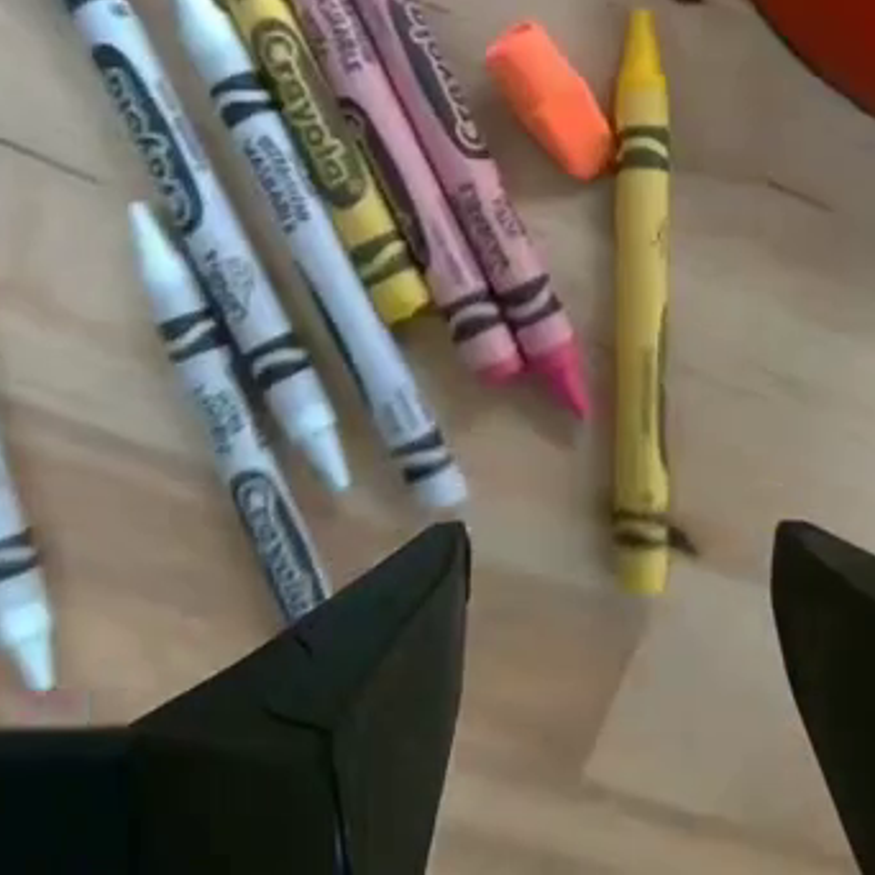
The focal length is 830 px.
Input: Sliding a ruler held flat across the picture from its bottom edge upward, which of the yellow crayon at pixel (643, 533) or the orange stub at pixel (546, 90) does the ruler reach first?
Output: the yellow crayon
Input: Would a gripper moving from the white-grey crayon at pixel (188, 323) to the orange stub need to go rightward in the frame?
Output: yes
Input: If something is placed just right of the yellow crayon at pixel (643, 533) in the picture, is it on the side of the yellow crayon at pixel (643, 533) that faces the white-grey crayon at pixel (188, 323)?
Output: no
